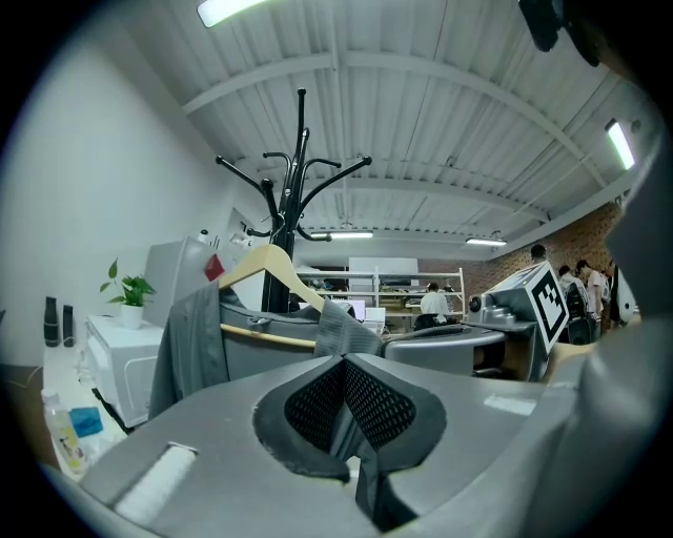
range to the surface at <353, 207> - 266.7 cm
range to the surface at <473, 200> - 181.8 cm
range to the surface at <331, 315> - 24.1 cm
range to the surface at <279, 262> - 26.1 cm
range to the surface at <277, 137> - 135.7 cm
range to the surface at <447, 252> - 346.6 cm
